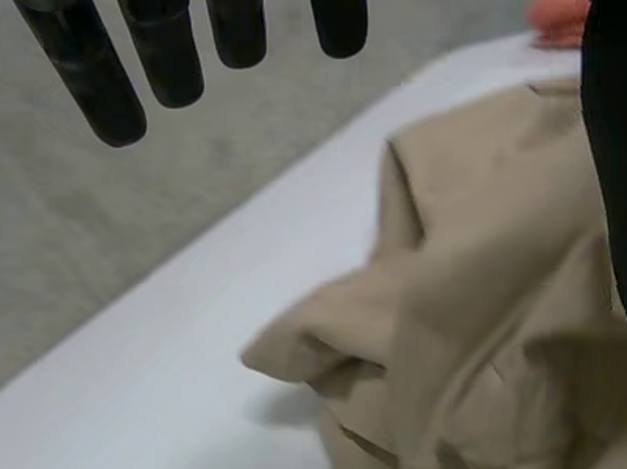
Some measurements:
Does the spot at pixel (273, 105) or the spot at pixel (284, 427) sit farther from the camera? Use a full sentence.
Between the spot at pixel (273, 105) and the spot at pixel (284, 427), the more distant from the lens is the spot at pixel (273, 105).
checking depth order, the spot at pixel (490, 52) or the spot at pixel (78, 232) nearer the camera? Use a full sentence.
Between the spot at pixel (490, 52) and the spot at pixel (78, 232), the one closer to the camera is the spot at pixel (78, 232).
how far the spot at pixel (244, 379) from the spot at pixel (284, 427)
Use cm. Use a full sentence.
Going straight from the spot at pixel (244, 379) to the spot at pixel (284, 427) covers 7.0 centimeters.
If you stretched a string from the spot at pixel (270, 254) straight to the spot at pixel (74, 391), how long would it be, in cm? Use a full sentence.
The distance from the spot at pixel (270, 254) to the spot at pixel (74, 391) is 21.0 centimeters.
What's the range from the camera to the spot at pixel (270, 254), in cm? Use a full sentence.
Judging by eye, the spot at pixel (270, 254) is 58.9 centimeters from the camera.
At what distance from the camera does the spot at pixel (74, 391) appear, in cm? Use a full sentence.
Measured from the camera, the spot at pixel (74, 391) is 53.6 centimeters away.
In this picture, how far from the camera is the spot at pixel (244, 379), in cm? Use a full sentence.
From the viewpoint of this photo, the spot at pixel (244, 379) is 42.8 centimeters away.
